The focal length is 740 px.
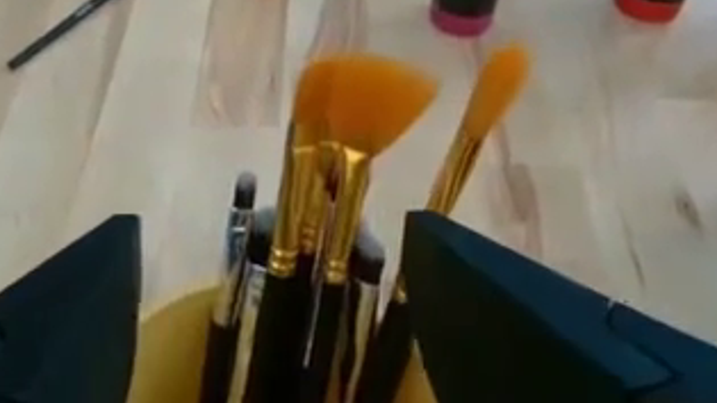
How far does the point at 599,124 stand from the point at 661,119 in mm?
29

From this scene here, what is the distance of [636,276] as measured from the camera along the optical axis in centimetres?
31.5

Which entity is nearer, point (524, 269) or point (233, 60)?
point (524, 269)

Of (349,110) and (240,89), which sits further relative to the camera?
(240,89)

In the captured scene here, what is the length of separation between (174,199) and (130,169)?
2.7cm

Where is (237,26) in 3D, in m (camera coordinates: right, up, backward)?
(-0.066, 0.095, -0.390)

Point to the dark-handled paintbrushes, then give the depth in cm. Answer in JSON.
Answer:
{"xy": [319, 212], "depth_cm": 15.2}

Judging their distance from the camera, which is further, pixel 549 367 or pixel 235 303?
pixel 235 303

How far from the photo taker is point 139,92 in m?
0.352

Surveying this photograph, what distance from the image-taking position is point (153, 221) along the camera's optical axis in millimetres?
306

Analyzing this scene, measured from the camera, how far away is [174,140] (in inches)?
13.21

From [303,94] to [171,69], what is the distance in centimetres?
24.3

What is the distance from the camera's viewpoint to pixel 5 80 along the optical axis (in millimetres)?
348

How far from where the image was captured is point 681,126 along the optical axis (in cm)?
37.1

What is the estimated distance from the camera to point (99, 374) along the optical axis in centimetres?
7.8

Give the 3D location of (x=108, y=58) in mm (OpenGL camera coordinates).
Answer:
(-131, 74, -366)

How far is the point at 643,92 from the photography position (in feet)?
1.257
